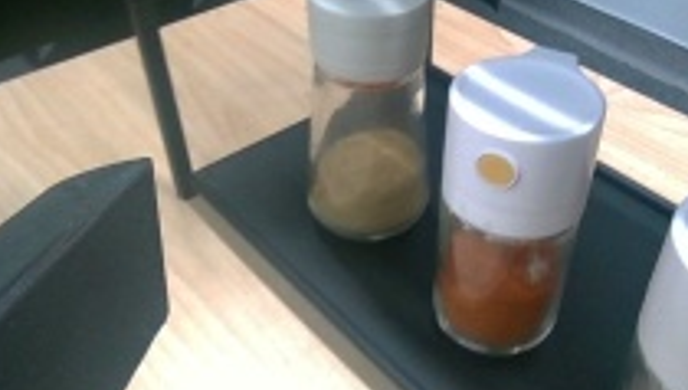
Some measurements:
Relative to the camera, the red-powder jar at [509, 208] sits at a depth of 27 centimeters.
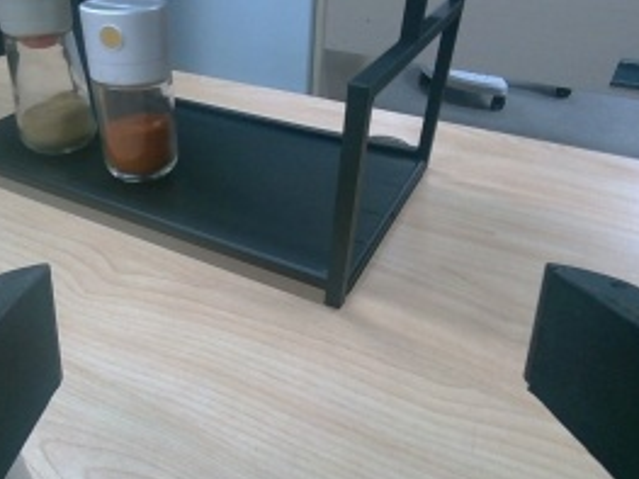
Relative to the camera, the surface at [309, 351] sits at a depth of 28 centimeters.
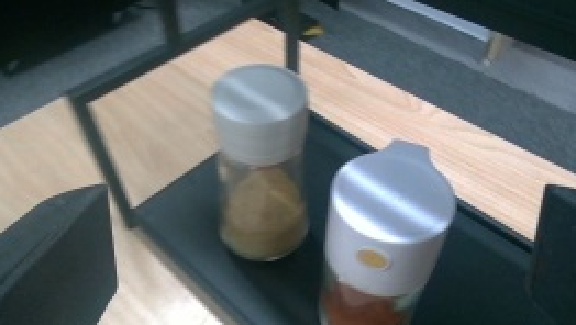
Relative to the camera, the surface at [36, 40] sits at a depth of 154 centimeters.
